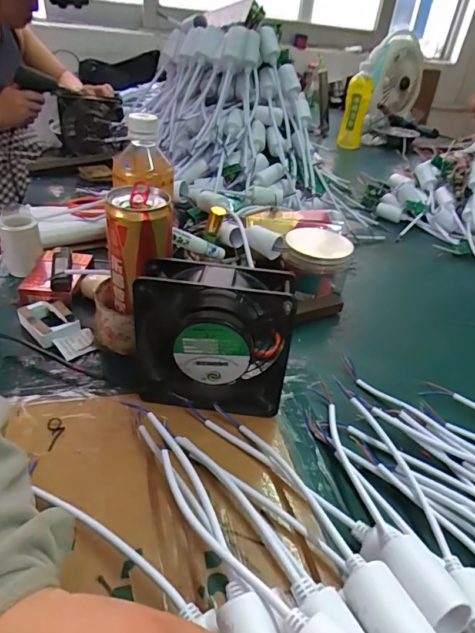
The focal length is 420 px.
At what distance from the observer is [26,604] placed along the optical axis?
0.170 meters

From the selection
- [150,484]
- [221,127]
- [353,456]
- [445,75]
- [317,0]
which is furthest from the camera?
[445,75]

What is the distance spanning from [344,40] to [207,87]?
1.600m

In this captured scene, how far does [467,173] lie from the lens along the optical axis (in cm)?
72.6

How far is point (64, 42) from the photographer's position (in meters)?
1.223

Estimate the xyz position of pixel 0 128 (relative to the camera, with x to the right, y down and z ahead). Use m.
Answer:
(-0.583, -0.462, 1.041)

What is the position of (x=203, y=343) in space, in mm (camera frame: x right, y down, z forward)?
(-27, 21, 327)

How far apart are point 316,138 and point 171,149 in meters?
0.750

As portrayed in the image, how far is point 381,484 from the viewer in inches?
12.59

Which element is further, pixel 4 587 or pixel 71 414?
pixel 71 414

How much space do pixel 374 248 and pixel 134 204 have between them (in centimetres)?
45.9

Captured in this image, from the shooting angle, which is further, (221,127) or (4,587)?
(221,127)

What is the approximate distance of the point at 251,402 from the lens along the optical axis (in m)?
0.363

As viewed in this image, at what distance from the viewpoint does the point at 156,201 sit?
1.231 ft

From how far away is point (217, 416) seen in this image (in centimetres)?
35.7

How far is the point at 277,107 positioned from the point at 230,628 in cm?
71.2

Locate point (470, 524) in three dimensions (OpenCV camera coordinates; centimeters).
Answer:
(15.8, 14.1, 28.8)

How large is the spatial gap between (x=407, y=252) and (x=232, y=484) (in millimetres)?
533

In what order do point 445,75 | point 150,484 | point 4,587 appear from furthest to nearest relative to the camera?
point 445,75 → point 150,484 → point 4,587

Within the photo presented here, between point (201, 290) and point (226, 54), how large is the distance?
0.481m

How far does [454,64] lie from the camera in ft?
6.554

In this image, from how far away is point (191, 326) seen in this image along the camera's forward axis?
1.047ft
